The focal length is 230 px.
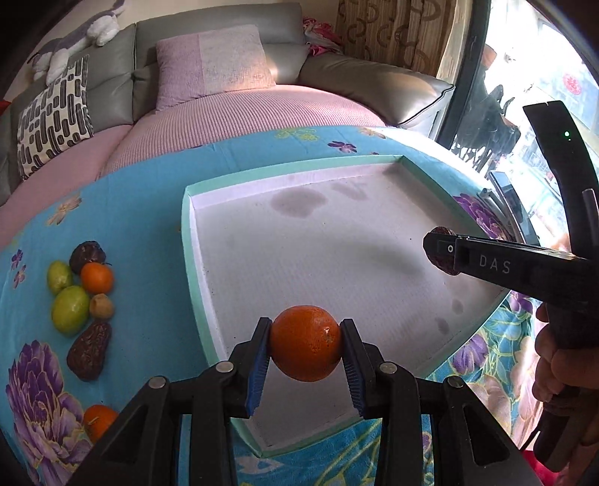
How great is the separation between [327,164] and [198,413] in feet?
0.862

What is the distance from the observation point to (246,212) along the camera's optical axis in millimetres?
222

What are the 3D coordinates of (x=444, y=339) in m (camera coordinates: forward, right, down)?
(0.160, 0.119, 0.064)

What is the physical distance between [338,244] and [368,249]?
0.094 ft

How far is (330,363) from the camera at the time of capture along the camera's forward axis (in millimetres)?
96

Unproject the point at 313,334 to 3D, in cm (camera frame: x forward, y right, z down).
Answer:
(9.6, 0.4, 3.1)

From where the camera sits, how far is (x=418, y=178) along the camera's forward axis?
27.4 cm

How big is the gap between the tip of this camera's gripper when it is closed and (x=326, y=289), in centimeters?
5.3

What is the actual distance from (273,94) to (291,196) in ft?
1.597

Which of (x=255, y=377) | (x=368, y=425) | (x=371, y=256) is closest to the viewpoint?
(x=255, y=377)

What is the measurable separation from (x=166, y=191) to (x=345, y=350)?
27.2 cm

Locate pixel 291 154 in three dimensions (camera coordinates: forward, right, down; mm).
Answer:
(308, -17, -159)

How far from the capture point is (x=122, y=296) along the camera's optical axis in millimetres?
156

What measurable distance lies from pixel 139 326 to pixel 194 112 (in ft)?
1.742

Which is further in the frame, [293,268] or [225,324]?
[293,268]

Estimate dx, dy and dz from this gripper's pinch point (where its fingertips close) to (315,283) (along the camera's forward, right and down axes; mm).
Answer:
(50, 10, -19)

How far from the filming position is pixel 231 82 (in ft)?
1.731

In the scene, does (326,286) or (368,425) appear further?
(326,286)

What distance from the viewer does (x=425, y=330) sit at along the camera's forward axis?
0.164 meters

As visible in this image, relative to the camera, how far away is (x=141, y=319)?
14.7 cm

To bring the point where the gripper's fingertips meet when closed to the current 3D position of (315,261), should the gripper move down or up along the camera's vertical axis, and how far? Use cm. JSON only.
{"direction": "up", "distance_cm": 3.6}

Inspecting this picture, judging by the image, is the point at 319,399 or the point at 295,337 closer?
the point at 295,337

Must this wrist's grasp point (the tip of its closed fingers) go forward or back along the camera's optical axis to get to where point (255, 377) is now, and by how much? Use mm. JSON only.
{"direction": "back", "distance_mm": 56}

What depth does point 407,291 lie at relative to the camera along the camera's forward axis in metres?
0.184

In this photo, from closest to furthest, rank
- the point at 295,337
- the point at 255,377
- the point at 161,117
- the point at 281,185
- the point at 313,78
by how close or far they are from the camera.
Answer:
the point at 255,377 < the point at 295,337 < the point at 281,185 < the point at 161,117 < the point at 313,78

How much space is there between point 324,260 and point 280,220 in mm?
61

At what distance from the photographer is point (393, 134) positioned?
426 mm
